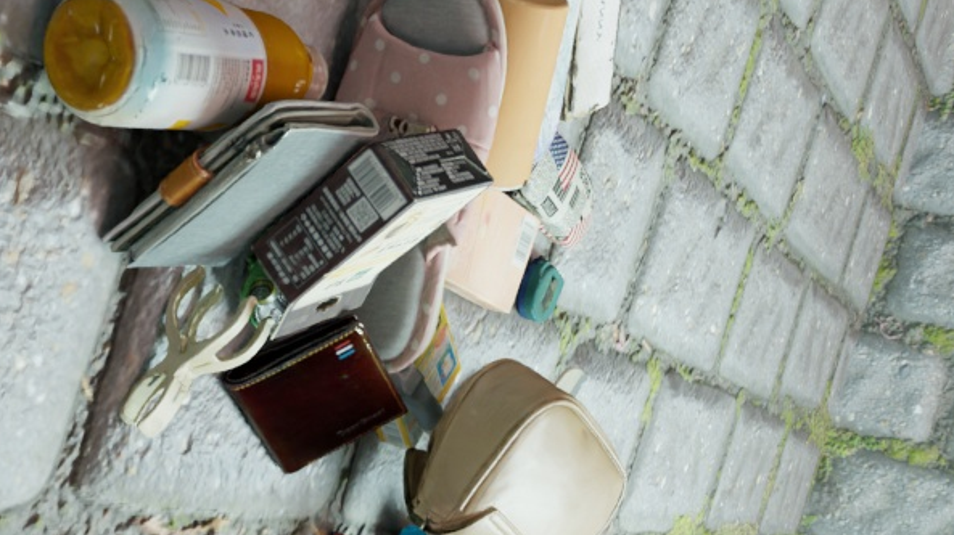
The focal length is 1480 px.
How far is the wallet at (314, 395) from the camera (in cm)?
96.0
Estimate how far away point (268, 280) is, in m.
0.89
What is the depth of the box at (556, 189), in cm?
125.2
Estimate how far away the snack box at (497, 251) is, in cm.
116.7
